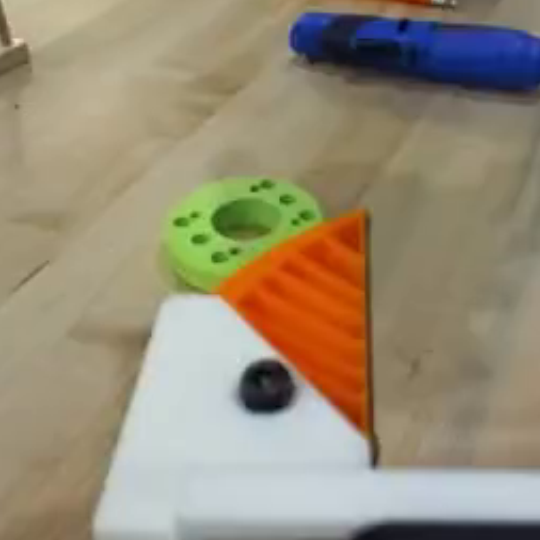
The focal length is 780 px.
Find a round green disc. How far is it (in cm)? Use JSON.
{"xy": [242, 214], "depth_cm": 45.1}
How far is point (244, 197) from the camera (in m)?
0.45
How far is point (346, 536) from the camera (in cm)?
9.9
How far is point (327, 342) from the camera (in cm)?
15.1
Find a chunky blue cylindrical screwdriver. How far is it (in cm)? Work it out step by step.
Position in the image: (481, 56)
Opposite edges: (434, 80), (440, 25)
Span in pixels = sqrt((440 - 434)^2 + (80 - 25)^2) = 55 px
Physical span ≈ 4.2 cm
Distance from the camera = focal length * physical span / span in pixels = 780 * 4.2 / 55 = 59.6 cm
